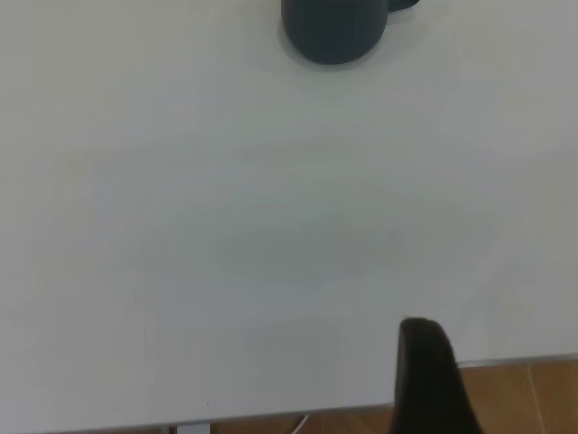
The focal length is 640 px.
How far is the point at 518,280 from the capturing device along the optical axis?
1.417 ft

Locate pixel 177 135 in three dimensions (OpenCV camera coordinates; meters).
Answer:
(-0.084, -0.062, 0.491)

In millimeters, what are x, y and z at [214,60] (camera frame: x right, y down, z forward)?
(-60, -126, 520)

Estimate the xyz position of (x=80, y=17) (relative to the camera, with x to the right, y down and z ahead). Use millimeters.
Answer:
(-173, -166, 544)

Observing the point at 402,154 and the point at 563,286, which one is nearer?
the point at 563,286

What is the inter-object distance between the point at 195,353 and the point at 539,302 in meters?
0.229

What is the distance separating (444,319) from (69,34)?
0.374 m

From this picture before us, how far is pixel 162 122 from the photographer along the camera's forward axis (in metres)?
0.497

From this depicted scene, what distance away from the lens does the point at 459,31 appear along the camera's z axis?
522 mm

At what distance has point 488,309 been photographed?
0.424 meters

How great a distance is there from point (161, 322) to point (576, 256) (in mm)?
284

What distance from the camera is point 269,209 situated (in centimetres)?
46.2

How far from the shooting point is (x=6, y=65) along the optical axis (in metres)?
0.525

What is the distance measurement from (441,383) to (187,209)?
0.380 m

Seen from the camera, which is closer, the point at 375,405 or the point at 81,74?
the point at 375,405

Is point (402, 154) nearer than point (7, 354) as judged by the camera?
No

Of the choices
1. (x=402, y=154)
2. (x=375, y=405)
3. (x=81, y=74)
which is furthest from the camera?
(x=81, y=74)

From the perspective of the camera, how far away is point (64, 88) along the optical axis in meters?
0.514

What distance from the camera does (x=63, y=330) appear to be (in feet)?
1.415

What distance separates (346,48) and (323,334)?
0.224 metres

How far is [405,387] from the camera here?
0.100 meters

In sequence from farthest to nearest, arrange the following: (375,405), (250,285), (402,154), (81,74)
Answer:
(81,74) → (402,154) → (250,285) → (375,405)

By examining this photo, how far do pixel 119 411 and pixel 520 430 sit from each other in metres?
1.165
